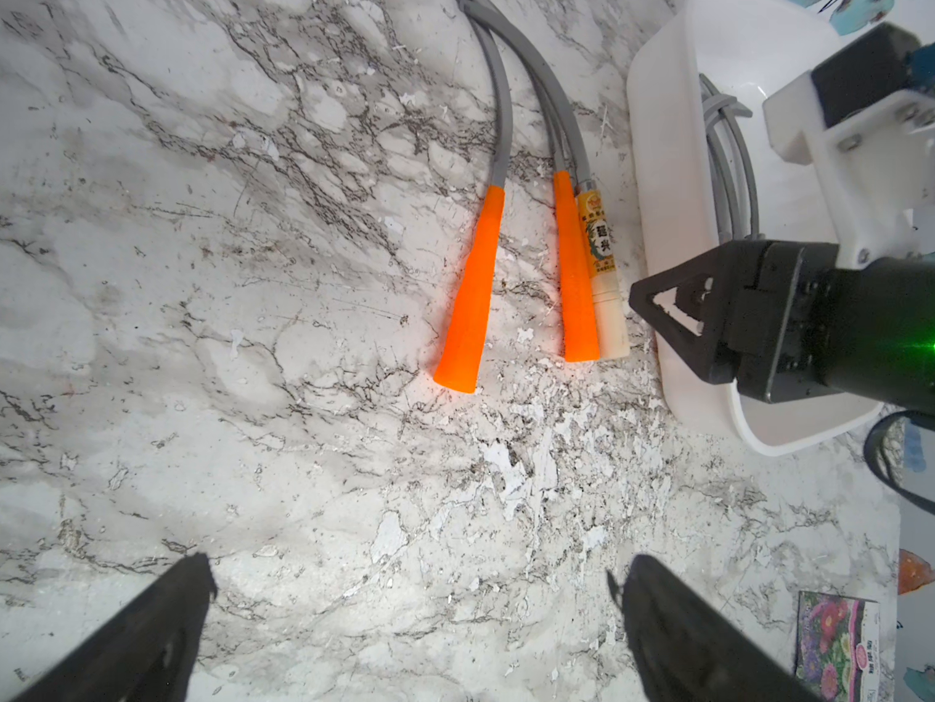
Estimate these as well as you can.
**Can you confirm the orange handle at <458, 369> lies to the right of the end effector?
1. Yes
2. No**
1

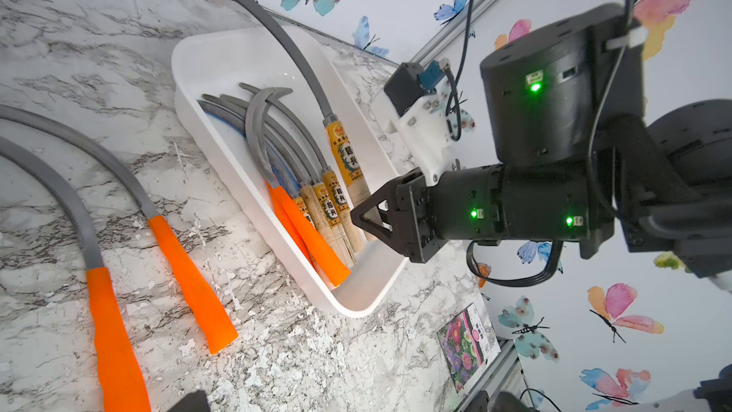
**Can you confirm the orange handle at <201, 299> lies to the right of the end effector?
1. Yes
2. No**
2

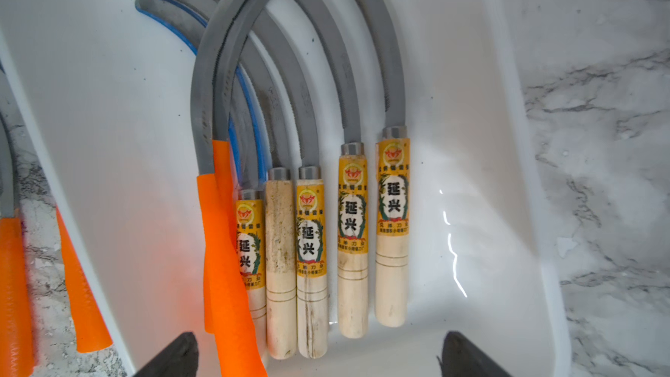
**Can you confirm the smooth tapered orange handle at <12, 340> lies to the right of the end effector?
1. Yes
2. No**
2

